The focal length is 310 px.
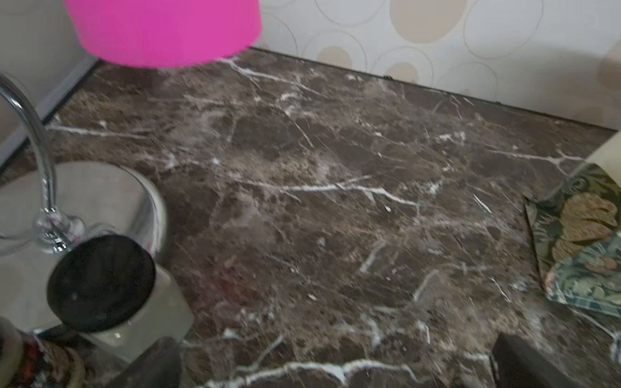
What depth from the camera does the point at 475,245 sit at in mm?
320

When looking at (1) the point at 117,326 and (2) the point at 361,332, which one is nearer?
(1) the point at 117,326

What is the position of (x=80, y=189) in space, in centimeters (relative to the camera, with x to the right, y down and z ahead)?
(-19.1, -0.4, 28.1)

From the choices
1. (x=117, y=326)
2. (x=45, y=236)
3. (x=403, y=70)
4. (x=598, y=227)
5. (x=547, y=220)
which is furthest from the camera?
(x=403, y=70)

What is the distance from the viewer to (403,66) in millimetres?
479

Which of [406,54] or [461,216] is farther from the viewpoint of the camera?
[406,54]

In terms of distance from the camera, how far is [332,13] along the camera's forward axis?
436 millimetres

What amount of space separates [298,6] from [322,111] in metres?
0.16

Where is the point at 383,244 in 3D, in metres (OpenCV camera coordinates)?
(0.073, 0.046, 0.309)

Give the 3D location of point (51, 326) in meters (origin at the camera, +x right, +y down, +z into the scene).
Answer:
(-0.166, 0.079, 0.223)

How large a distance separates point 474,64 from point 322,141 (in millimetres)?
288

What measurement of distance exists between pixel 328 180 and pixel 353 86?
0.543ft

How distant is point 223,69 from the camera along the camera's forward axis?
42.0 cm

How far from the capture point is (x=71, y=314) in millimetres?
152

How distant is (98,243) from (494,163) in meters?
0.41

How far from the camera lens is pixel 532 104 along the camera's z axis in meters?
0.50

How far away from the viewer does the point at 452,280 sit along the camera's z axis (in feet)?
0.97

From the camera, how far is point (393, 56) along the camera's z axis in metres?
0.47

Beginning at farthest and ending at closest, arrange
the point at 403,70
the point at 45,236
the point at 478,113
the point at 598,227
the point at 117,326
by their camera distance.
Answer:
the point at 403,70 → the point at 478,113 → the point at 598,227 → the point at 45,236 → the point at 117,326

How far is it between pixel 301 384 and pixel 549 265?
0.867 feet

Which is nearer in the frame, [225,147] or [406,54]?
[225,147]

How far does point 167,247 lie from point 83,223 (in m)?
0.06

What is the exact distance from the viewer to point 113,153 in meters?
0.33
